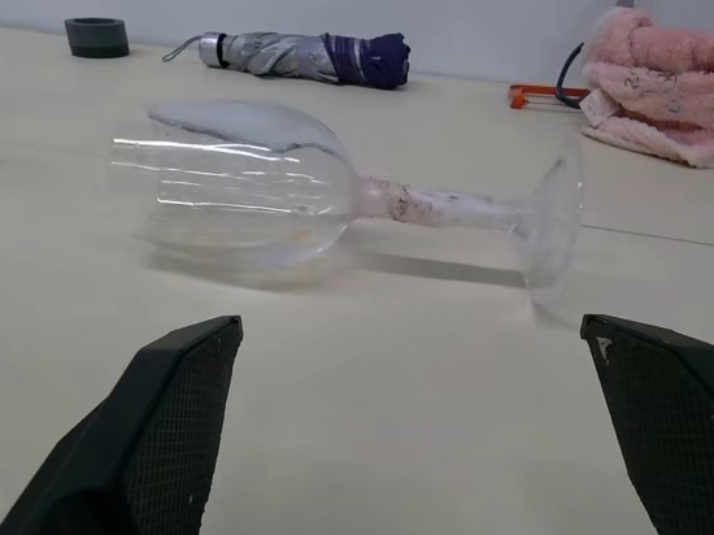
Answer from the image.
<question>i need the depth for the spot at [381, 55]</question>
<answer>20.5 in</answer>
<question>i need the depth for the spot at [567, 243]</question>
<answer>8.3 in</answer>
<question>i need the depth for the spot at [621, 434]</question>
<answer>3.5 in</answer>
<question>i need the depth for the spot at [614, 66]</question>
<answer>16.3 in</answer>
